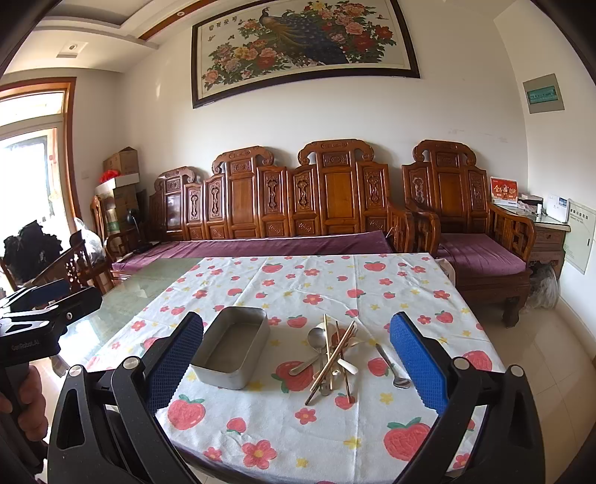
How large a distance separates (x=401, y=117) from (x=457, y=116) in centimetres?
47.8

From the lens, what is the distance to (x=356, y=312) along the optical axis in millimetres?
569

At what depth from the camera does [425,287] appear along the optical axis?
2.047ft

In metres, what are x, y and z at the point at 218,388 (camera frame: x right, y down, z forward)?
(-0.153, 0.269, 0.373)

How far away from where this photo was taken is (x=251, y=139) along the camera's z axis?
1.578 m

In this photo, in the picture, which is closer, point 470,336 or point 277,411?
point 277,411

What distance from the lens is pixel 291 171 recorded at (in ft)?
5.105

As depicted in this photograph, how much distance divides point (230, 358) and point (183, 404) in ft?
0.501

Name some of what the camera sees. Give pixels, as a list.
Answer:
- peacock among flowers (302, 45)

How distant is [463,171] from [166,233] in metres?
2.505

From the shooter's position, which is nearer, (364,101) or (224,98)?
(364,101)

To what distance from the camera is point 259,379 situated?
1.298 feet

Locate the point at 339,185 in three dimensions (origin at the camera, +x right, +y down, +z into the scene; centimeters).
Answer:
(28.6, -44.2, 149.0)

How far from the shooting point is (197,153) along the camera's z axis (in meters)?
1.700

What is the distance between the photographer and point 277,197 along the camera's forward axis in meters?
1.601

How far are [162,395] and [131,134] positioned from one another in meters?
2.753

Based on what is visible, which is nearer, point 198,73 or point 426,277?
point 426,277

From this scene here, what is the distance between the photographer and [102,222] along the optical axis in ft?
4.901
